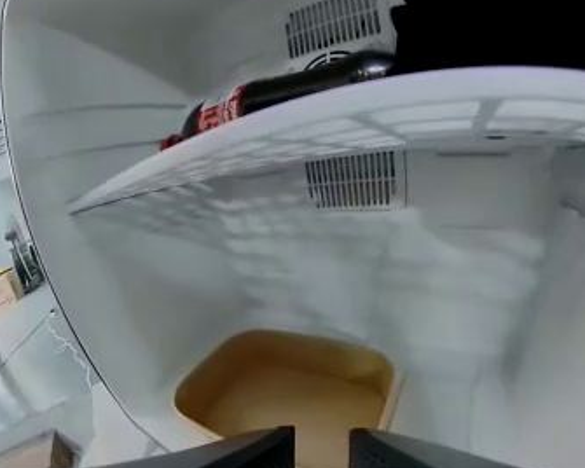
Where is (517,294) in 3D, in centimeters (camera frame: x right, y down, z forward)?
(18.7, 4.1, 16.9)

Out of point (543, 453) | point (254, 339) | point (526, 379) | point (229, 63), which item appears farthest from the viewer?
point (229, 63)

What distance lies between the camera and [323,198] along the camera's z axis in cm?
25.6

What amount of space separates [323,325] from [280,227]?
4.86 inches

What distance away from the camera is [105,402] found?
1.036ft

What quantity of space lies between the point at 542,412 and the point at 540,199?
0.154 meters

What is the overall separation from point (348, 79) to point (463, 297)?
194mm

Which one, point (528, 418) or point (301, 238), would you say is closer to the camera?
point (528, 418)

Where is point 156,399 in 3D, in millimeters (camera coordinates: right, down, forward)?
(-160, 174, 244)

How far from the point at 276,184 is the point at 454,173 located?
0.556ft

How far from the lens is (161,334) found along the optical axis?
10.61 inches

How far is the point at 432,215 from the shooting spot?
0.663 feet

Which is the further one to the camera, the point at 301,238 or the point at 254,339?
the point at 301,238

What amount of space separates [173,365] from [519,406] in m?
0.356

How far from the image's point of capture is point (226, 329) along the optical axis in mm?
339

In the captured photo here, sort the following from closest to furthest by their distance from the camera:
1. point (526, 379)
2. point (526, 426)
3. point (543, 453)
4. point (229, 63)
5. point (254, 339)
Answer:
point (543, 453)
point (526, 426)
point (526, 379)
point (254, 339)
point (229, 63)

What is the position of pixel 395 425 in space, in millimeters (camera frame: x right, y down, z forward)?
(82, 153, 166)

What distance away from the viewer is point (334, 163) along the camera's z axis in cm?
24.1

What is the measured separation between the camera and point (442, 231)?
0.199 m

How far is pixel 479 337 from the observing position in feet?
0.634

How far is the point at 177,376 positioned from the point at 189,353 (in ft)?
0.102

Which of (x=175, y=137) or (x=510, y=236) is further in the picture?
(x=175, y=137)

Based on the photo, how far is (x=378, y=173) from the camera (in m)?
0.221
